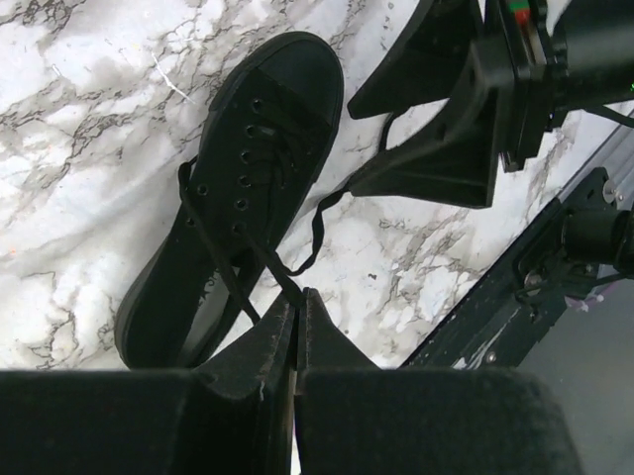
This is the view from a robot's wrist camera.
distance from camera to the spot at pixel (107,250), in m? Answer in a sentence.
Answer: The distance between the lens and the spot at pixel (107,250) is 0.274 meters.
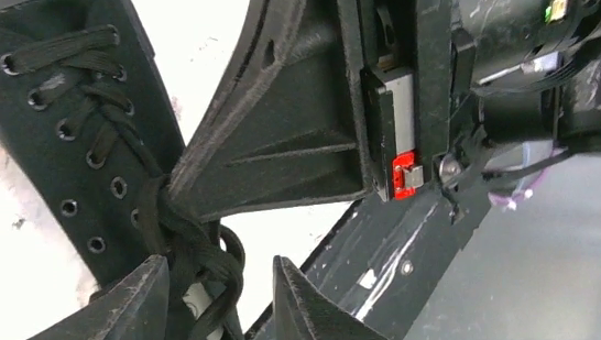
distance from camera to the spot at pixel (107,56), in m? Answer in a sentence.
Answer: The distance between the lens and the spot at pixel (107,56) is 0.203 meters.
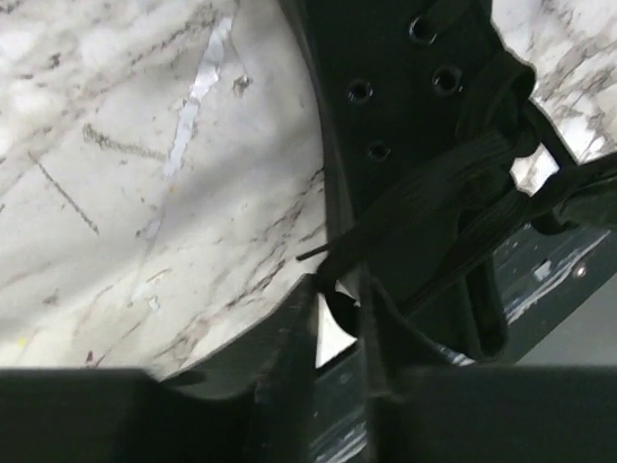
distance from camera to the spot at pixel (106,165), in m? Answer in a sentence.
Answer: The distance between the lens and the spot at pixel (106,165) is 0.161 meters.
